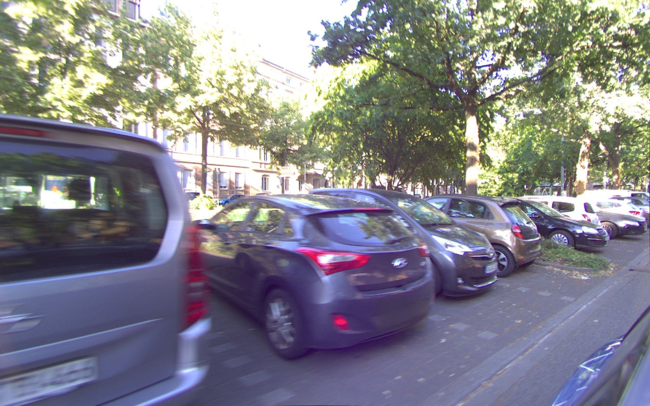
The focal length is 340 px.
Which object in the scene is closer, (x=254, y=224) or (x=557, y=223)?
(x=254, y=224)

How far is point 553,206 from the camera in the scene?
35.1 ft

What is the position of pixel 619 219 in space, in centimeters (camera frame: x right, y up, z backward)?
(1117, -74, -1256)

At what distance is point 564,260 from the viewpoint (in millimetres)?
7697

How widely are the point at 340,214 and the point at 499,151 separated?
141 feet

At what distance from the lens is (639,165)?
37.9m

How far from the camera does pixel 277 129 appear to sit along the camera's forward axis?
32980 millimetres

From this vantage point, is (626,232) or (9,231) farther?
(626,232)

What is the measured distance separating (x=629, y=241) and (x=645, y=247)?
4.65 ft

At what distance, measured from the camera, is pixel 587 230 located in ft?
30.4

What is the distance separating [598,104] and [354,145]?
1129 cm

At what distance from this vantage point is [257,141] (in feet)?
116

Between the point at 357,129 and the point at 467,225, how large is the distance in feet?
31.0

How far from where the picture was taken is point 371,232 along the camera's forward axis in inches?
153

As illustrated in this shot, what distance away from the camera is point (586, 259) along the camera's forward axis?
743 cm

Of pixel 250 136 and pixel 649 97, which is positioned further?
pixel 250 136

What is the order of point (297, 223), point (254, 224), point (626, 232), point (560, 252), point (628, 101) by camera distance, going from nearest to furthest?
point (297, 223) < point (254, 224) < point (560, 252) < point (626, 232) < point (628, 101)

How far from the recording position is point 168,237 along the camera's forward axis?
2710 millimetres

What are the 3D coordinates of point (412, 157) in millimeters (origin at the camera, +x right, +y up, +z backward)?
(5089, 2203, -18680)

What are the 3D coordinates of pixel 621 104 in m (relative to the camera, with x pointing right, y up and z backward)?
(12.69, 3.87, -14.20)

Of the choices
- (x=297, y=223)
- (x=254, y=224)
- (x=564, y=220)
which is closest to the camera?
(x=297, y=223)

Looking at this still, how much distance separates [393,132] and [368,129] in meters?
2.43

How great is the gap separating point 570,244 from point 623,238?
5866 millimetres
